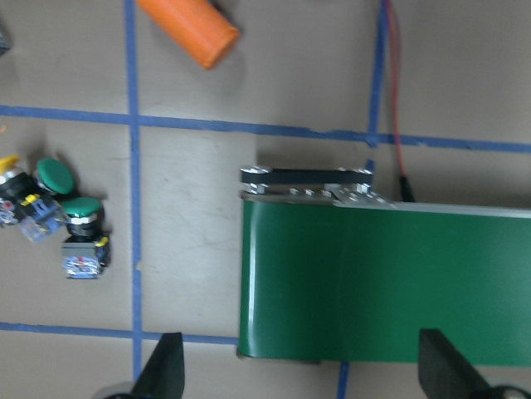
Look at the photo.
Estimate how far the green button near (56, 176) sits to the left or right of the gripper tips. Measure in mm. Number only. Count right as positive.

-210

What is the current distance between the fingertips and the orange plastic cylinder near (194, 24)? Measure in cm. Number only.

26.9

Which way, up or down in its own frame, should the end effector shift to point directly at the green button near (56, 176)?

up

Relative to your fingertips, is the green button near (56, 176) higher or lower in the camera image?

higher

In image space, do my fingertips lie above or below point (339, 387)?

above

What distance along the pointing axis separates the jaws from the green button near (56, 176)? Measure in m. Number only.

0.201

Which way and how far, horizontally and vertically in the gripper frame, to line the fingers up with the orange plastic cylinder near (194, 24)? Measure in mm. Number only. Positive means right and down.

(-75, -185)

